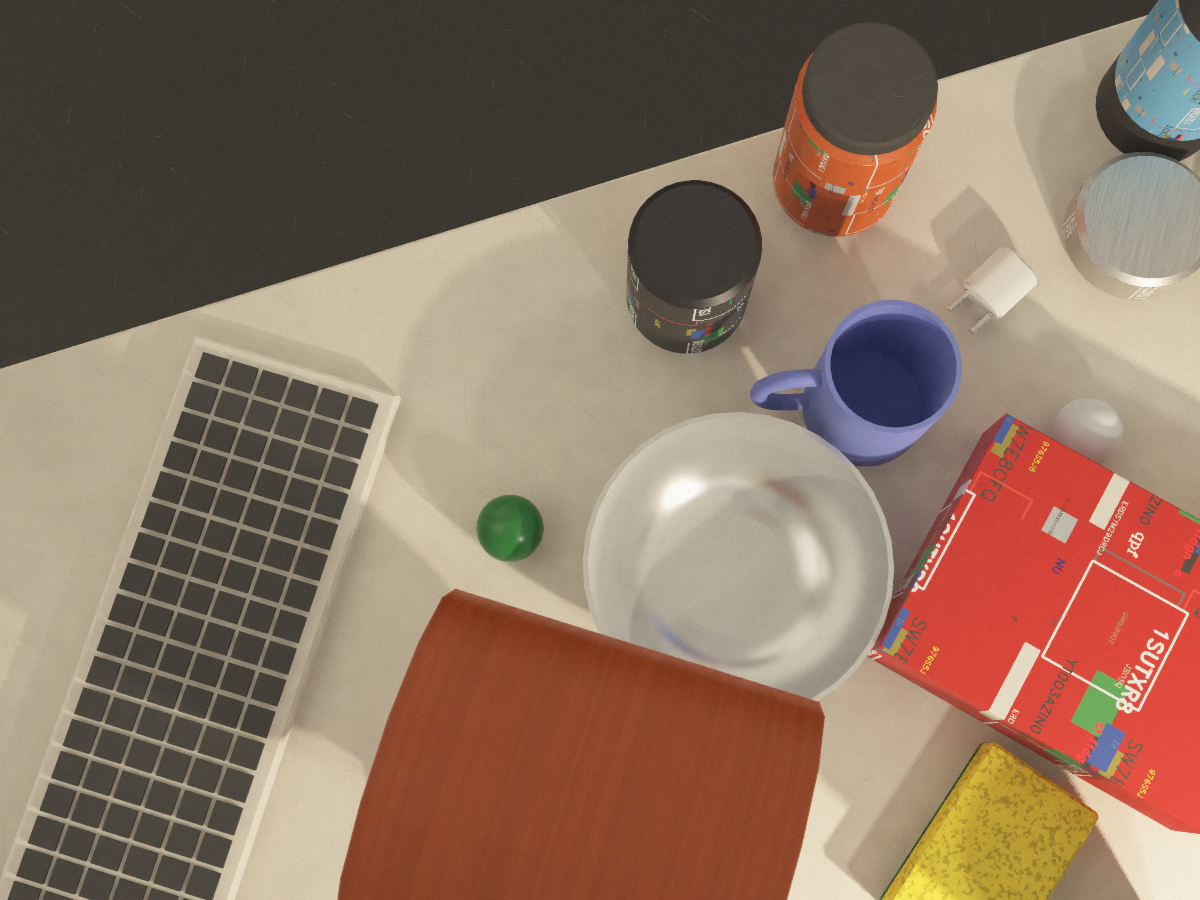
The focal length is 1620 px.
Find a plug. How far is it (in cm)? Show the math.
Location: (996, 286)
Edges: (972, 273), (1008, 309)
Size in the image = √((1008 - 972)² + (309 - 273)²) = 51 px
Real size ≈ 3.1 cm
Depth = focal length × real size / size in the image = 1620 × 3.1 / 51 = 98.5 cm
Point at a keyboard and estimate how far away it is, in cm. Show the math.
Location: (203, 634)
Edges: (96, 612), (306, 683)
Size in the image = √((306 - 96)² + (683 - 612)²) = 222 px
Real size ≈ 13.1 cm
Depth = focal length × real size / size in the image = 1620 × 13.1 / 222 = 95.6 cm
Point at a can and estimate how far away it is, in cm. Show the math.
Location: (691, 265)
Edges: (627, 264), (757, 269)
Size in the image = √((757 - 627)² + (269 - 264)²) = 130 px
Real size ≈ 7.1 cm
Depth = focal length × real size / size in the image = 1620 × 7.1 / 130 = 88.5 cm
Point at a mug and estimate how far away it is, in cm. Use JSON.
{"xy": [875, 380], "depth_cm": 98.1}
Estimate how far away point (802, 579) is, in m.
0.958
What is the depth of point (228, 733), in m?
0.932
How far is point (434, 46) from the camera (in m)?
1.701
